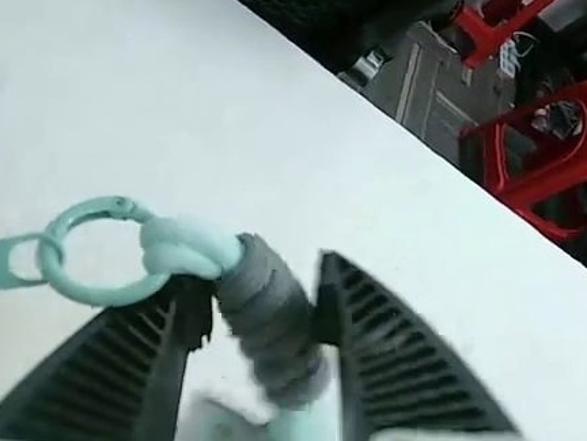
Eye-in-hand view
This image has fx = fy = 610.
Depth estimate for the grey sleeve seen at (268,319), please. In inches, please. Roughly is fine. Approx. 5 in
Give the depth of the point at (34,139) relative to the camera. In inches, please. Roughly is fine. Approx. 14 in
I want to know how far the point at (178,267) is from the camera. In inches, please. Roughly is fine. Approx. 5 in
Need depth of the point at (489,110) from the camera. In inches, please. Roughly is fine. Approx. 81 in
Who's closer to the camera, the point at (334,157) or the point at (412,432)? The point at (412,432)
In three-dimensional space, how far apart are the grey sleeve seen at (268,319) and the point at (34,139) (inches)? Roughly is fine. Approx. 11 in
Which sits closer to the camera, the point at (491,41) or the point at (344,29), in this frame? The point at (344,29)
